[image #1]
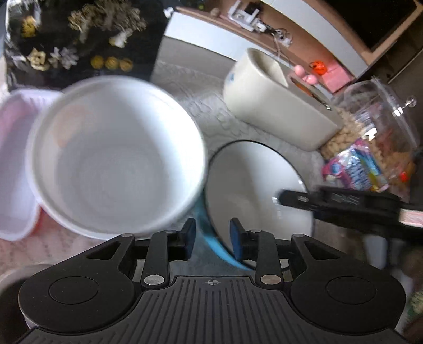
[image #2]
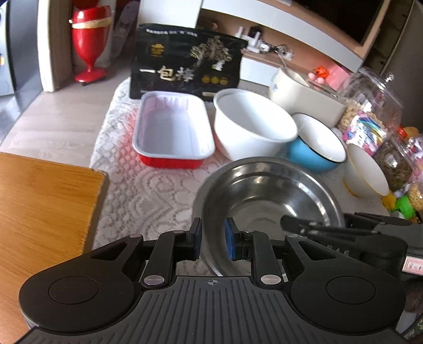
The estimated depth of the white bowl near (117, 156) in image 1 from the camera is 212 mm.
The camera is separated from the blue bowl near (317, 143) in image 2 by 394 mm.
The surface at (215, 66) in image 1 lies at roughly 1255 mm from the camera.
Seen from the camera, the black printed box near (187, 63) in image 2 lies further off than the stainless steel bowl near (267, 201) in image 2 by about 100 mm.
